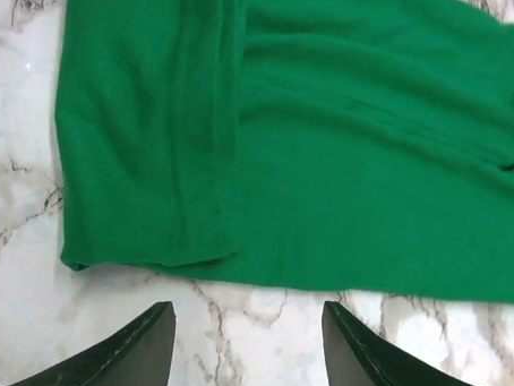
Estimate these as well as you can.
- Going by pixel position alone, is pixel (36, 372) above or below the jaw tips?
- below
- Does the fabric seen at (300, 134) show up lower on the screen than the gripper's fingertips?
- no
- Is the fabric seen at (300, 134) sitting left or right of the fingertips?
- right
